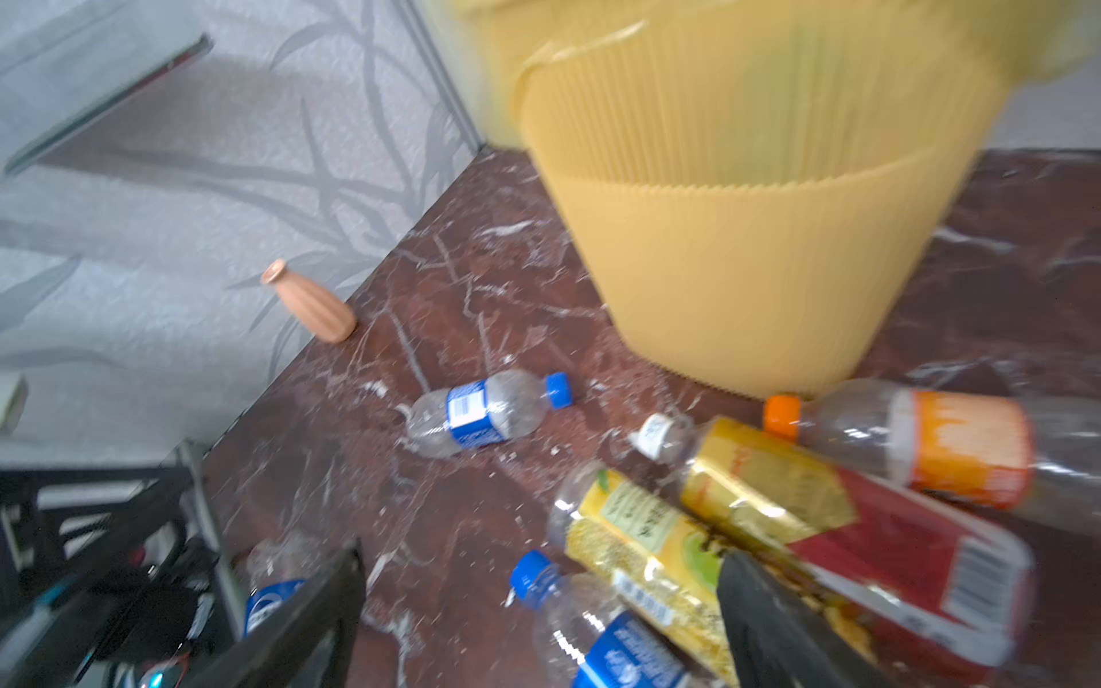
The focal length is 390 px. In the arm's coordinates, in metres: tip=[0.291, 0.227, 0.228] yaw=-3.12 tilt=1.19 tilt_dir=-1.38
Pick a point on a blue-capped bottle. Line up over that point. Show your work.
Blue-capped bottle: at (601, 637)
Going straight down, the gripper lands at: (653, 634)
Gap right in the image ≈ -0.027 m
Gap up in the image ≈ -0.001 m
Image right, in the arm's axes = (cos(yaw), sin(yaw)) = (cos(-3.12), sin(-3.12)) = (-1.000, -0.022)
Image up, in the arm's axes = (-sin(yaw), cos(yaw)) = (0.022, -1.000)
Move = gap right × image right + gap up × image up = -0.027 × (-1.000, -0.022) + (-0.001) × (0.022, -1.000) = (0.027, 0.002) m
Goal = tip + move = (0.291, 0.227) + (0.027, 0.002) = (0.318, 0.229) m
Length of the move = √(0.027² + 0.002²) = 0.027 m
Already lined up (within 0.02 m)? 0.027 ≥ 0.02, so no
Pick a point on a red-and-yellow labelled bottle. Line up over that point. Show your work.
Red-and-yellow labelled bottle: at (835, 523)
Going straight down, the gripper lands at: (653, 634)
Gap right in the image ≈ 0.103 m
Gap up in the image ≈ 0.037 m
Image right, in the arm's axes = (cos(yaw), sin(yaw)) = (cos(-3.12), sin(-3.12)) = (-1.000, -0.022)
Image up, in the arm's axes = (-sin(yaw), cos(yaw)) = (0.022, -1.000)
Move = gap right × image right + gap up × image up = 0.103 × (-1.000, -0.022) + 0.037 × (0.022, -1.000) = (-0.102, -0.039) m
Goal = tip + move = (0.291, 0.227) + (-0.102, -0.039) = (0.189, 0.188) m
Length of the move = √((-0.102)² + (-0.039)²) = 0.109 m
Already lined up (within 0.02 m)? 0.109 ≥ 0.02, so no
